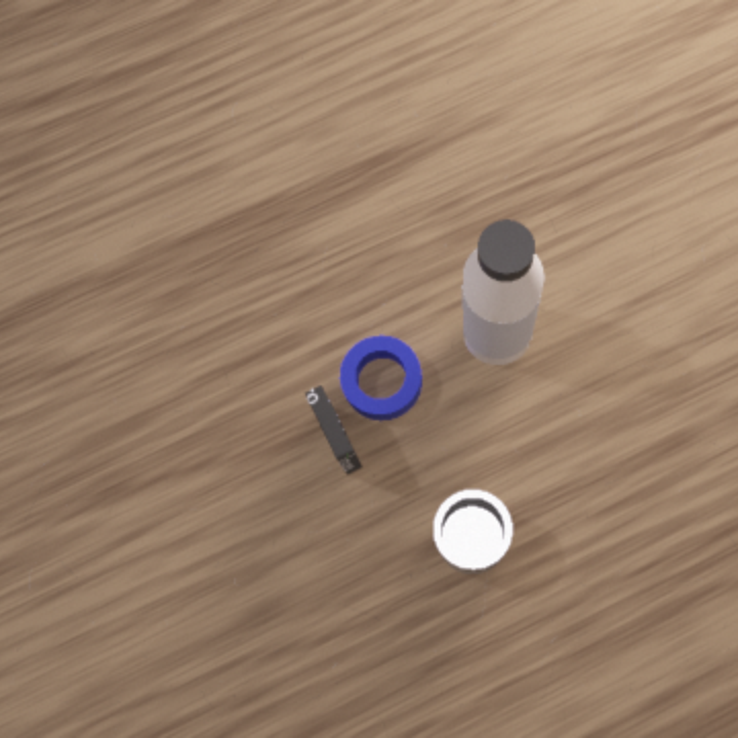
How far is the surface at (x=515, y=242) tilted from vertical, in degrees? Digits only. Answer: 90
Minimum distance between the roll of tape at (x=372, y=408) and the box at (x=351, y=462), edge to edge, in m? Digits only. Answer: 0.010
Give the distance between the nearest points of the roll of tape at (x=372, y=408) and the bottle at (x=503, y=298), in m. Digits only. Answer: 0.034
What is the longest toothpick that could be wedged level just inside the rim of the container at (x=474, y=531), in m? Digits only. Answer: 0.038
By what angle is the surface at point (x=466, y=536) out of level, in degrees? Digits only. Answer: 0
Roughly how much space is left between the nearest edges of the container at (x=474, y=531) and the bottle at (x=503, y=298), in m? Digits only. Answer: 0.091
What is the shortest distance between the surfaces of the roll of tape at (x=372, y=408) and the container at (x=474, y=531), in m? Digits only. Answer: 0.068
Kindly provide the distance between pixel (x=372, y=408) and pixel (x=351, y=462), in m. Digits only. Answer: 0.039
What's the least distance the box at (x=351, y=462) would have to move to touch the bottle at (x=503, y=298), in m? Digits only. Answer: 0.095
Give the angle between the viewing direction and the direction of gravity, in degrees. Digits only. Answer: 16
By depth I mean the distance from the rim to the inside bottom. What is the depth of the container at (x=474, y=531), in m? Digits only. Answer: 0.046
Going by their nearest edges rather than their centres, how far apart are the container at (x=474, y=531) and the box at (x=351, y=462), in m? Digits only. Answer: 0.060
